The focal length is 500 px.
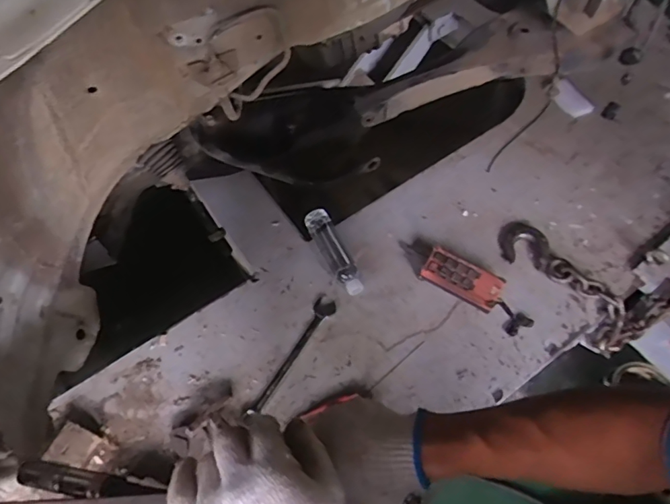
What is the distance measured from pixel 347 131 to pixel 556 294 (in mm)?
829

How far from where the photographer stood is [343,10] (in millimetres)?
602

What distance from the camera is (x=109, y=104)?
1.829 feet

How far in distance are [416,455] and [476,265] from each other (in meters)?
0.687

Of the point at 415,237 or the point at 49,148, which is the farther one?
the point at 415,237

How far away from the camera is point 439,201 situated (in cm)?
116.9

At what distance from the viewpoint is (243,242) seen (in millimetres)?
1141

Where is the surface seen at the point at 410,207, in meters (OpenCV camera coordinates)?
(0.175, -0.103, 1.161)

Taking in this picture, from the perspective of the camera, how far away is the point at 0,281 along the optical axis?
54.0cm

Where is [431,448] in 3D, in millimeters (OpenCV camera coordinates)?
(79, 160, 405)

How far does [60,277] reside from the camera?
61.6 centimetres

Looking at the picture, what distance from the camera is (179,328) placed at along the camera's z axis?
1.045 m

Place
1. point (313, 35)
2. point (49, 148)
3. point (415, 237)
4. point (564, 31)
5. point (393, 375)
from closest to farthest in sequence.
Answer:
point (49, 148), point (313, 35), point (564, 31), point (393, 375), point (415, 237)

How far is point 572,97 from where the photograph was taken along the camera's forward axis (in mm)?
1307

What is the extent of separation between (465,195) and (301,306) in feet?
1.528

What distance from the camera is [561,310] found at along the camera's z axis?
1021mm

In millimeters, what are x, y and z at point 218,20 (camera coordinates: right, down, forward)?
(-123, -245, 527)

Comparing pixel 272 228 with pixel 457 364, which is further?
pixel 272 228

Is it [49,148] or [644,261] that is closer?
[49,148]

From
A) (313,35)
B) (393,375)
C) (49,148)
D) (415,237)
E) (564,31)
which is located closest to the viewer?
(49,148)

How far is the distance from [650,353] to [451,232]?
543mm

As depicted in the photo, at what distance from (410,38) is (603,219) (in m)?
0.898

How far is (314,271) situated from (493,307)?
387mm
